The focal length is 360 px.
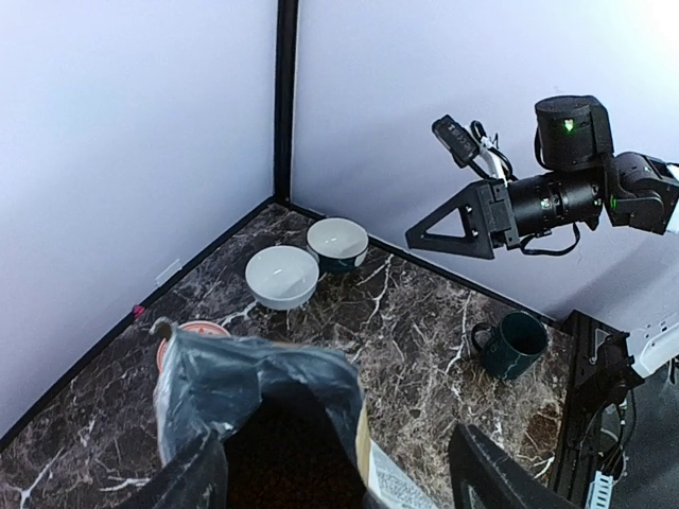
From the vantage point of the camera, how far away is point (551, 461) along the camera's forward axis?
420 mm

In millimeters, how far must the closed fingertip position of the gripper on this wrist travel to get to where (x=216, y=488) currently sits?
36

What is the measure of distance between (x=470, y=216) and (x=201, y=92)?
18.65 inches

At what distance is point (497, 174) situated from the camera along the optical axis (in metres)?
0.317

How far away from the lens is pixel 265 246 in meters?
0.713

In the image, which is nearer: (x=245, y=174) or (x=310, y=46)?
(x=310, y=46)

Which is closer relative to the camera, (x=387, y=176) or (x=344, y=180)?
(x=387, y=176)

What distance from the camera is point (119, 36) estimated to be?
35.8cm

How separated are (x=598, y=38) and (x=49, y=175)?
2.581 feet

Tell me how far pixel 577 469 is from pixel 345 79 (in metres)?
0.790

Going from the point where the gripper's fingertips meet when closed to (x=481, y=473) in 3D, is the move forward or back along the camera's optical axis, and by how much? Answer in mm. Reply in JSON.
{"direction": "back", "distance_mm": 25}

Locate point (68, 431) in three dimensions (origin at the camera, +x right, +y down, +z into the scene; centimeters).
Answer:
(-38.4, 25.6, 39.4)

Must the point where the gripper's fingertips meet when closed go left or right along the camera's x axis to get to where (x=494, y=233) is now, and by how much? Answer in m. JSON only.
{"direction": "right", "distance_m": 0.145}

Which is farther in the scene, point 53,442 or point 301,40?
point 301,40

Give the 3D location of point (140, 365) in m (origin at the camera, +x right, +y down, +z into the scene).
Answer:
(-0.294, 0.169, 0.495)

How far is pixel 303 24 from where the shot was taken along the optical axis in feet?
1.999

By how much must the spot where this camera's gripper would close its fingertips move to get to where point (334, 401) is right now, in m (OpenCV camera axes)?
(0.000, 0.041, 0.132)

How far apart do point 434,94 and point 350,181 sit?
272 millimetres

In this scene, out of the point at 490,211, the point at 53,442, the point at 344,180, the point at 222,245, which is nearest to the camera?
the point at 490,211

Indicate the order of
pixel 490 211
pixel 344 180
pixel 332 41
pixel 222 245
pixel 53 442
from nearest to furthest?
pixel 490 211, pixel 53 442, pixel 332 41, pixel 222 245, pixel 344 180

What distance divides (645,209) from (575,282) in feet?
1.414

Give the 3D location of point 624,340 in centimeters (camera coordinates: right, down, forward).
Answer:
(43.1, 12.5, 40.4)

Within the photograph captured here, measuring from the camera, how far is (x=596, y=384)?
0.435m

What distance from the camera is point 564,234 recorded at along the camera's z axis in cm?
58.2

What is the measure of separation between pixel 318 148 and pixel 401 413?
554 mm

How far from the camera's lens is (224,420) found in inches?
9.96

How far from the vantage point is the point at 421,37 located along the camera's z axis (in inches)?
20.55
